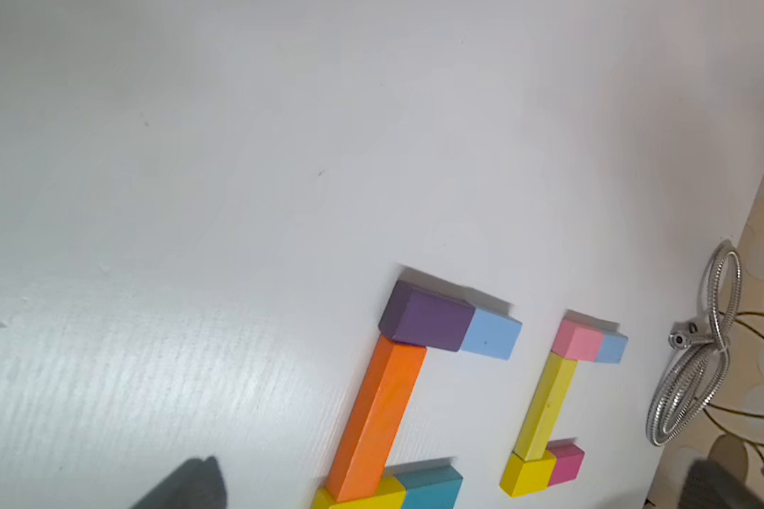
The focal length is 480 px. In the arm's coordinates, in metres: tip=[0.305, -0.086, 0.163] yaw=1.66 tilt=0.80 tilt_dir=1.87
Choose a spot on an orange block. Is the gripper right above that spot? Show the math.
Orange block: at (395, 366)
Spot straight below the gripper: (197, 261)
Offset right in the picture: about 0.087 m
Offset up in the picture: about -0.083 m
Picture right, in the arm's axes = (cos(yaw), sin(yaw)) = (cos(1.66), sin(1.66)) = (-0.089, 0.996)
Picture up, in the arm's axes = (-sin(yaw), cos(yaw)) = (-0.996, -0.089)
Move = offset right * picture right + offset up * picture up = 0.087 * (-0.089, 0.996) + (-0.083) * (-0.996, -0.089) = (0.075, 0.094) m
Goal = tip + move = (0.305, -0.086) + (0.075, 0.094) = (0.380, 0.008) m
Length of the move = sqrt(0.075^2 + 0.094^2) = 0.120 m
Lined up (within 0.02 m)? 0.120 >= 0.02, so no
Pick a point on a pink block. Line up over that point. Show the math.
Pink block: at (579, 339)
Spot straight below the gripper: (197, 261)
Offset right in the picture: about 0.282 m
Offset up in the picture: about -0.150 m
Picture right, in the arm's axes = (cos(yaw), sin(yaw)) = (cos(1.66), sin(1.66)) = (-0.089, 0.996)
Picture up, in the arm's axes = (-sin(yaw), cos(yaw)) = (-0.996, -0.089)
Move = offset right * picture right + offset up * picture up = 0.282 * (-0.089, 0.996) + (-0.150) * (-0.996, -0.089) = (0.124, 0.294) m
Goal = tip + move = (0.305, -0.086) + (0.124, 0.294) = (0.429, 0.208) m
Length of the move = sqrt(0.124^2 + 0.294^2) = 0.319 m
Lined up already (within 0.02 m)? 0.319 >= 0.02, so no
